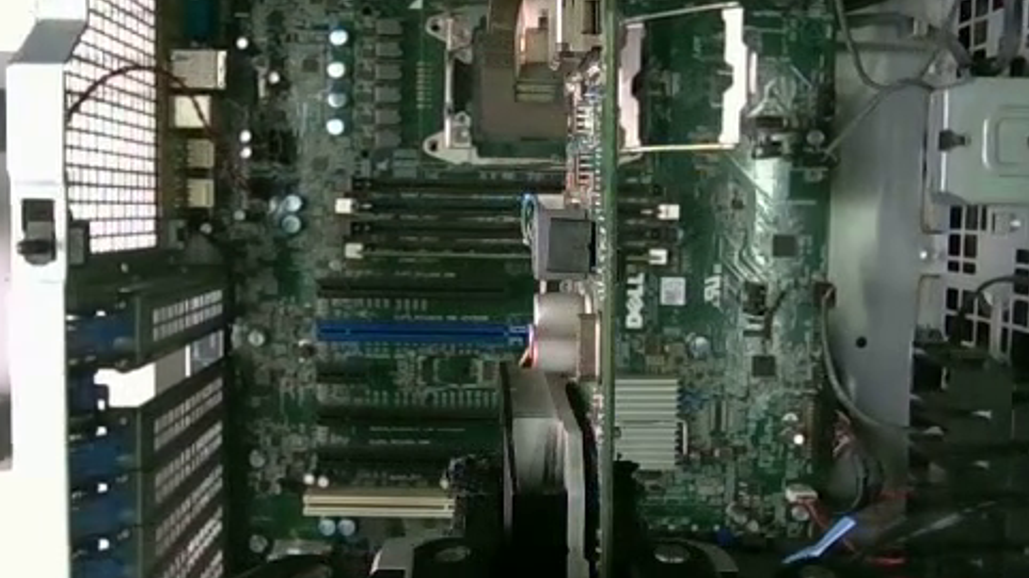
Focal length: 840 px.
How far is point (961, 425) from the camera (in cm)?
33.5
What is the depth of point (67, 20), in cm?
25.9
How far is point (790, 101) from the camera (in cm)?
39.8
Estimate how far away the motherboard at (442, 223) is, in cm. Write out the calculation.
Actual span ≈ 29.5 cm
Edge pixels: (204, 230), (825, 213)
Span in the image = sqrt((825 - 204)^2 + (230 - 213)^2) = 621 px
Distance from the camera = focal length * actual span / span in the image = 840 * 29.5 / 621 = 39.9 cm
